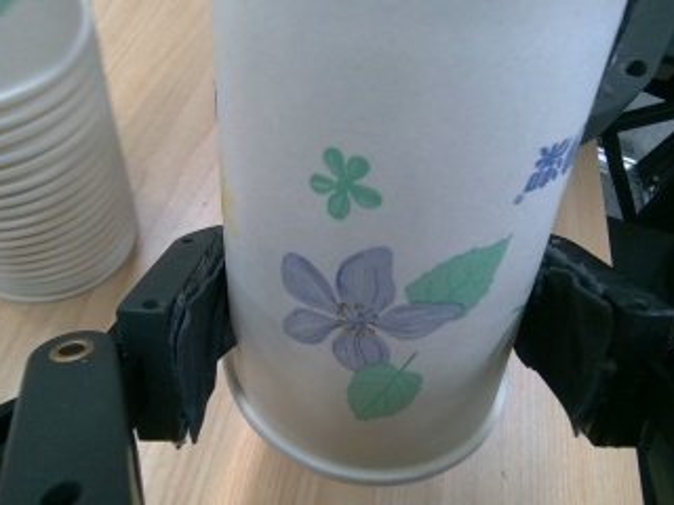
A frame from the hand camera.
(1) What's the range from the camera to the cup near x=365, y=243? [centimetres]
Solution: 6.3 centimetres
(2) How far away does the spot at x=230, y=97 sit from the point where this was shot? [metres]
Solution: 0.062 metres
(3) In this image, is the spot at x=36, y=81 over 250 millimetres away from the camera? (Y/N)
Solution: N
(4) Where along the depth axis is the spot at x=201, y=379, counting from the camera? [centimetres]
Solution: 8.2 centimetres
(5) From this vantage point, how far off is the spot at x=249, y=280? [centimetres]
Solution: 7.7 centimetres
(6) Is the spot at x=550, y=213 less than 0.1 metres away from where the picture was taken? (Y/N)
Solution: Y
